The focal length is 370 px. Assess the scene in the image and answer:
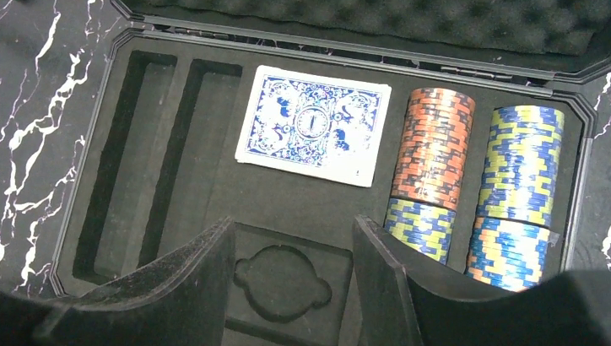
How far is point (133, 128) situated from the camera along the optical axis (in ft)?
0.939

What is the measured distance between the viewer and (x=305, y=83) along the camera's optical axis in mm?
241

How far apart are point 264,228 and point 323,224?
1.57 inches

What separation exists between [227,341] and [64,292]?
0.127 m

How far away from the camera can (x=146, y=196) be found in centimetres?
25.8

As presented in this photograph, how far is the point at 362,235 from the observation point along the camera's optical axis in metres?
0.126

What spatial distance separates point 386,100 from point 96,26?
0.942ft

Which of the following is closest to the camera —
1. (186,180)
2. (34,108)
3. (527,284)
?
(527,284)

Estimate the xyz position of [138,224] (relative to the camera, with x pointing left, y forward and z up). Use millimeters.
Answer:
(118, 255, -36)

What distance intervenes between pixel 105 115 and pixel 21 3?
205 millimetres

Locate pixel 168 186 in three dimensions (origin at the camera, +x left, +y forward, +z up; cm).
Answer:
(10.2, 26.9, -1.0)

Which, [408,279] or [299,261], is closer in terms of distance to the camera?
[408,279]

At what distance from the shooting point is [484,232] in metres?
0.212

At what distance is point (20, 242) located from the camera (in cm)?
32.7

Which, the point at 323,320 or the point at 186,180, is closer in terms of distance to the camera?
the point at 323,320

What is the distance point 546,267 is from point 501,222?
4.0 cm

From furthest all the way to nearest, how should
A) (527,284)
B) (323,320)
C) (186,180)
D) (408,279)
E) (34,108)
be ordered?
(34,108) > (186,180) > (323,320) > (527,284) > (408,279)

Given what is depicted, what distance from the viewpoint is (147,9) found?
0.270m

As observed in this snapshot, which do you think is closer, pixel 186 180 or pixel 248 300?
pixel 248 300

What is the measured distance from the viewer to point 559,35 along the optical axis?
223 mm

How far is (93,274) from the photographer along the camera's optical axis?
270mm

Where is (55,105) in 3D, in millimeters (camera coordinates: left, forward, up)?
(236, 338, 64)

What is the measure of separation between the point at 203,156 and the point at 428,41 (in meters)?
0.177
